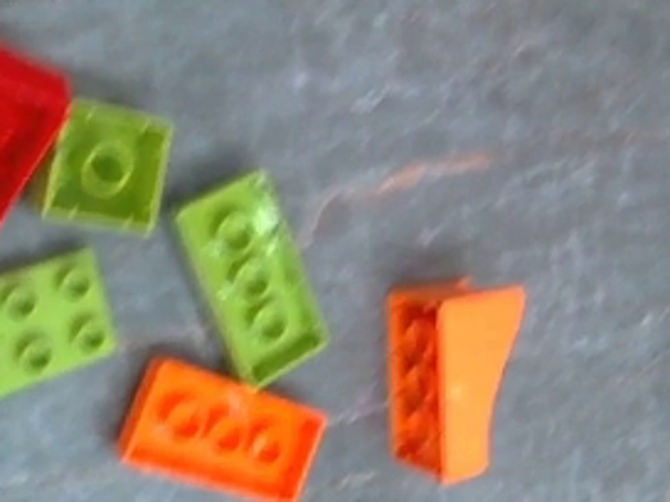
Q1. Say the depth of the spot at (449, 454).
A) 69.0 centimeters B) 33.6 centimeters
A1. B)

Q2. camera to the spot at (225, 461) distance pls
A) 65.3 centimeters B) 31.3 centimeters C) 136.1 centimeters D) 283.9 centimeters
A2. B)

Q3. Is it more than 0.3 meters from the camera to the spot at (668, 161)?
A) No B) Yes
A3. B)

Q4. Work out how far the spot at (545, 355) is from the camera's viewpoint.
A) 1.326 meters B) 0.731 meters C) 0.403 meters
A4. C)

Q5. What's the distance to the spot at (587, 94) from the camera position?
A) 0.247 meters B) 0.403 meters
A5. B)

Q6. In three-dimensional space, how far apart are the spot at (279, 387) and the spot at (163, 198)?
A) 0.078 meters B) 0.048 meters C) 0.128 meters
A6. A)

